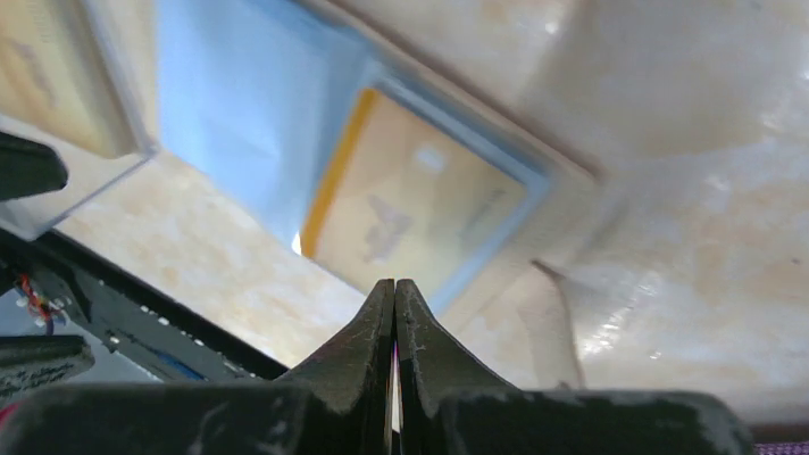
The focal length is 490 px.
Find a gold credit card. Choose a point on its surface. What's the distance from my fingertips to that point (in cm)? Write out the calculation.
Where the fingertips would meet: at (396, 287), depth ~ 14.9 cm
Gold credit card: at (417, 199), depth ~ 16.0 cm
Ahead = object depth - fingertip depth = 16.0 - 14.9 = 1.1 cm
Right of the fingertips ~ 0.7 cm
Down from the fingertips ~ -2.7 cm
Straight-line distance = sqrt(ahead**2 + right**2 + down**2) = sqrt(1.1**2 + 0.7**2 + (-2.7)**2) = 3.0 cm
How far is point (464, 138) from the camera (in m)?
0.14
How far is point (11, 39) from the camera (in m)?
0.21
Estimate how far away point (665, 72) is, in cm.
11.0
